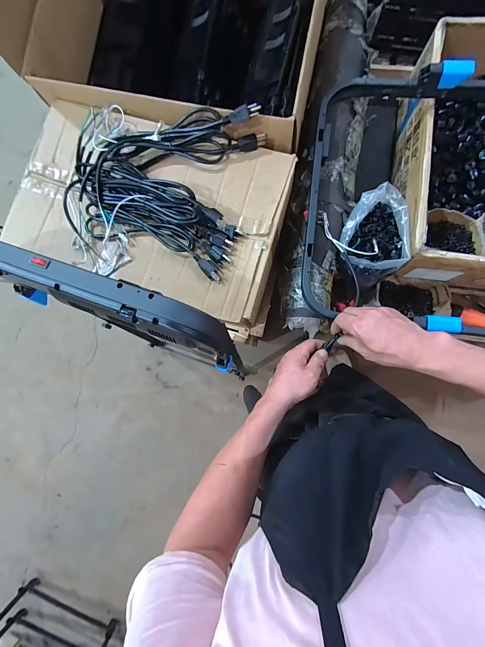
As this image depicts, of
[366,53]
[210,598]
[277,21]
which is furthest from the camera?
[277,21]

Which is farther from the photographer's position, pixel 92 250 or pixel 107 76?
pixel 107 76

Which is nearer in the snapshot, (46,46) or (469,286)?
(46,46)

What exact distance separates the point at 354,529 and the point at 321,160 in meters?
0.606

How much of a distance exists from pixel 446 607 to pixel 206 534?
0.881 feet

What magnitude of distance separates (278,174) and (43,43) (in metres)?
0.576

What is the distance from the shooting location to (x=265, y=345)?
1.379 metres

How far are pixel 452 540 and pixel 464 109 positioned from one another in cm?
93.7

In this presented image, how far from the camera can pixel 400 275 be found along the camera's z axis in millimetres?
698

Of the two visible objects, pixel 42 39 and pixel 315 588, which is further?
pixel 42 39

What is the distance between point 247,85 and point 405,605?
959 millimetres

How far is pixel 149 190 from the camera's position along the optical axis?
564mm

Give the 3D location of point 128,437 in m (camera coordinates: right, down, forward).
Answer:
(-0.591, 0.591, 1.476)

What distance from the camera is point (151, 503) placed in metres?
1.435

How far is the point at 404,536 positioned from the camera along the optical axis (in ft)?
0.804

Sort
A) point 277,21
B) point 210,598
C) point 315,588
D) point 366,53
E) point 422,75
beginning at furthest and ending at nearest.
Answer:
point 277,21 → point 366,53 → point 422,75 → point 210,598 → point 315,588

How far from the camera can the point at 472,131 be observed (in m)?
0.701

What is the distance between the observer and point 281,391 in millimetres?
475

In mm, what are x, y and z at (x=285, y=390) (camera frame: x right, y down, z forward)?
(72, 111, 475)

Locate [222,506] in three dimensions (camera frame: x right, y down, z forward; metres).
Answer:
(-0.027, 0.252, 0.392)

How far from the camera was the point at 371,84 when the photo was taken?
57.4cm

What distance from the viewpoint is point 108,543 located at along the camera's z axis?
55.72 inches

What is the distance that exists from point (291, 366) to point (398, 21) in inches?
79.71
